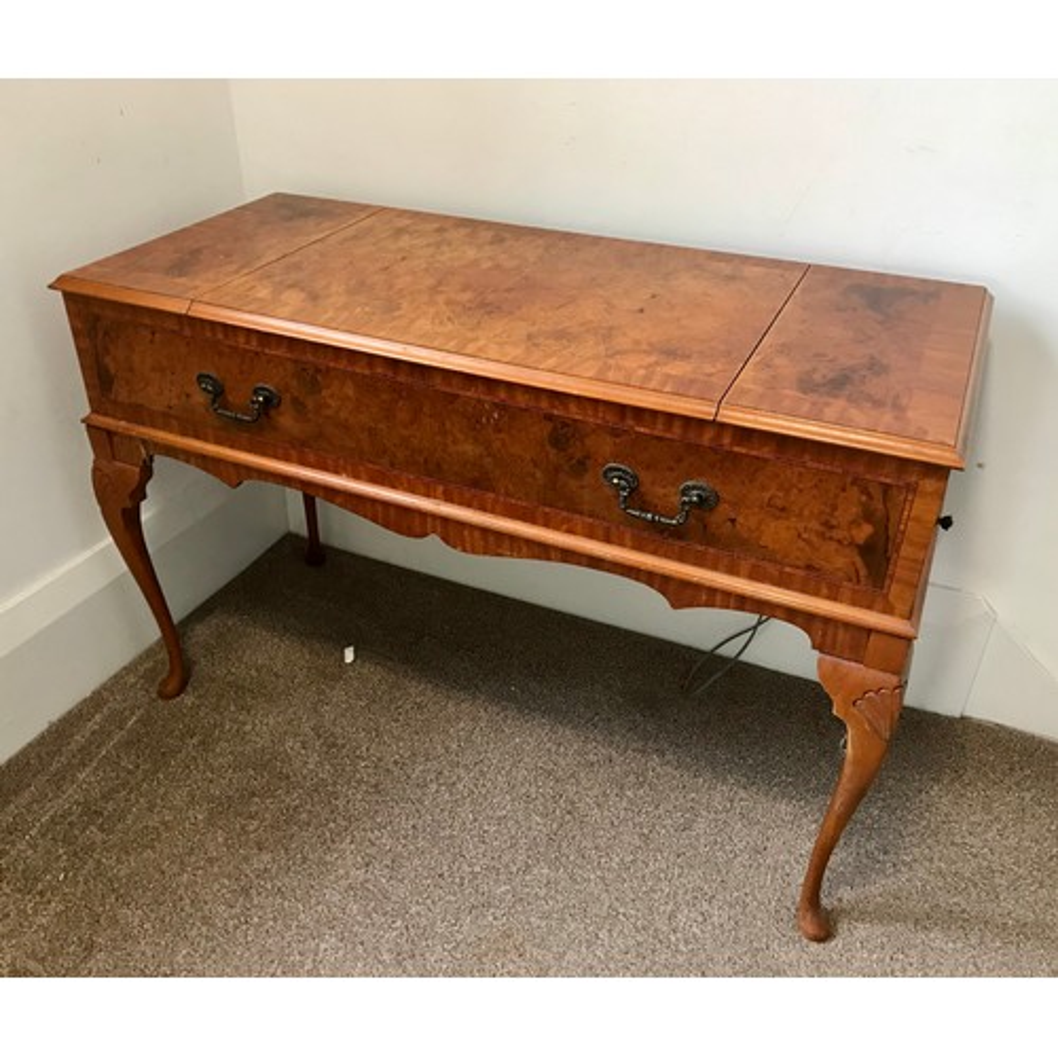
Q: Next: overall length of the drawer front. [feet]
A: 3.3 feet
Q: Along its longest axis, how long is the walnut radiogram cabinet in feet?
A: 3.7 feet
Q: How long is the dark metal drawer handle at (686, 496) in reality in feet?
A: 0.4 feet
